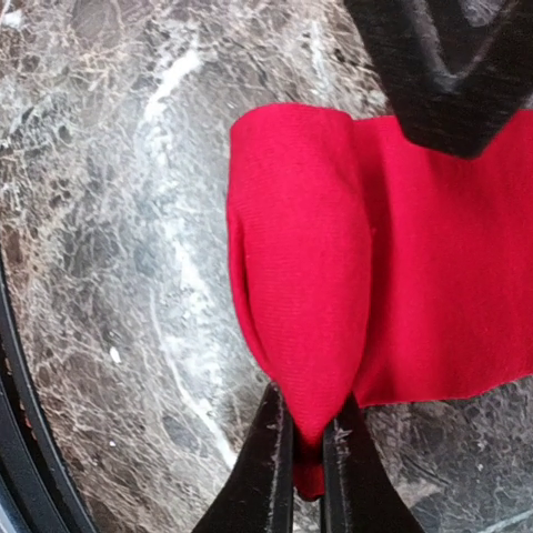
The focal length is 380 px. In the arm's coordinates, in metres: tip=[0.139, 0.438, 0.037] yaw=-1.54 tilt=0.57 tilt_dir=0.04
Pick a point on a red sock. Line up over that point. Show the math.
Red sock: at (405, 272)
Going straight down, the gripper lands at: (309, 402)
Offset right in the image ≈ 0.025 m
Offset up in the image ≈ 0.028 m
Image right, in the arm's axes = (cos(yaw), sin(yaw)) = (cos(-1.54), sin(-1.54)) = (0.031, -1.000)
Image up, in the arm's axes = (-sin(yaw), cos(yaw)) = (1.000, 0.031)
Move = offset right × image right + offset up × image up = 0.025 × (0.031, -1.000) + 0.028 × (1.000, 0.031) = (0.029, -0.024) m
Target = tip + move = (0.139, 0.438) + (0.029, -0.024) = (0.168, 0.414) m
Distance to move = √(0.029² + (-0.024)²) = 0.038 m
Lined up to begin with (within 0.02 m)? 0.038 ≥ 0.02, so no
